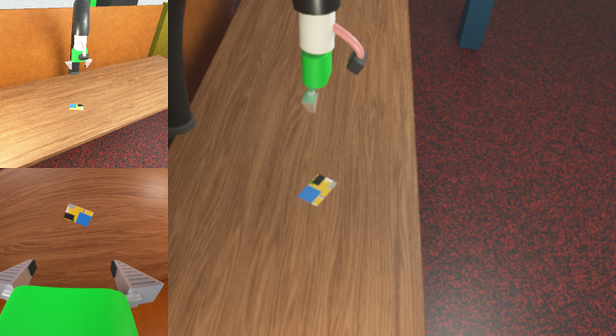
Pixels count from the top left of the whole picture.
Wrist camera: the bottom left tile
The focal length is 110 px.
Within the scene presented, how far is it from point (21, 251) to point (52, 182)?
0.297 m

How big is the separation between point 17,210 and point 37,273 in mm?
288

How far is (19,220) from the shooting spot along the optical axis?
0.352 meters

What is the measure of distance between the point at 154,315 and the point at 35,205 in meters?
0.767

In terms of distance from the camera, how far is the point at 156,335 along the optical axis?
354mm

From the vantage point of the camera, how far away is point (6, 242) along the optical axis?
15.52 inches

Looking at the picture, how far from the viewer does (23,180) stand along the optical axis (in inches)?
11.11

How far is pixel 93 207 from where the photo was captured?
337 millimetres

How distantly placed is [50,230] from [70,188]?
16.1cm

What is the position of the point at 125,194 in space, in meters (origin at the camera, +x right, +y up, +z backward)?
(0.136, 0.188, -0.312)

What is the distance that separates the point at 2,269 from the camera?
0.465 m

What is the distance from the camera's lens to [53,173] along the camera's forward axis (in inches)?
11.03

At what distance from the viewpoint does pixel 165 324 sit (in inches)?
15.14

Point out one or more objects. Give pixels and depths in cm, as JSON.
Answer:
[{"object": "card", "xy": [78, 215], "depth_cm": 34.8}]

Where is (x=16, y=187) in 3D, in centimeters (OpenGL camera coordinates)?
(-24.0, 22.7, -29.1)
